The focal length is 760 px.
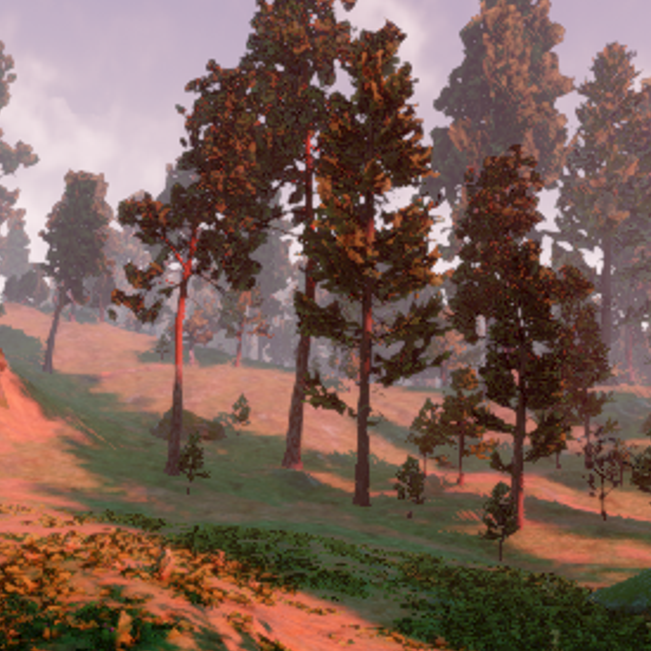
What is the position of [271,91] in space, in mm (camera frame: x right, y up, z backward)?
(-4516, 17979, -57574)

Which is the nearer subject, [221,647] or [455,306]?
[221,647]

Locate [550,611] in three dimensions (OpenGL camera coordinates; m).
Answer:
(6.86, -9.12, -26.27)

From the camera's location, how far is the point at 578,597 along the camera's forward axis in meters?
29.6

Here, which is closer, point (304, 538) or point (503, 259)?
point (304, 538)

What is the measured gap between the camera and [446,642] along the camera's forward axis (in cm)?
2003

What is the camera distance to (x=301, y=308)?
1946 inches

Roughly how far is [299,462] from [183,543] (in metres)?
29.3

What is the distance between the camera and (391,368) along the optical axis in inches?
2068

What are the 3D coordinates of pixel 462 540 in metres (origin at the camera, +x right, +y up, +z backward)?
(6.78, -11.32, -42.41)

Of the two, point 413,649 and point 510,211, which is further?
point 510,211

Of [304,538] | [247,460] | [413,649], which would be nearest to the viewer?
[413,649]

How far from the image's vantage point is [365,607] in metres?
23.6

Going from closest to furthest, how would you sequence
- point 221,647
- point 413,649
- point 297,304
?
point 221,647
point 413,649
point 297,304

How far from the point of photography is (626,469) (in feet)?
205

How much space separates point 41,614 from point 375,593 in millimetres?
15112

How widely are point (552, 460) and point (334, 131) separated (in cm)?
3967

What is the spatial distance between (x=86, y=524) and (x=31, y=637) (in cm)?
2261

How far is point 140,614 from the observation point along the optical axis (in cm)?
1339

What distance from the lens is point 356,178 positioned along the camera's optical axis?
5281 cm

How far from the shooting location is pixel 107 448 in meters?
55.3

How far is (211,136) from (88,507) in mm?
29230

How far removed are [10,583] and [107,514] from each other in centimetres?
2227
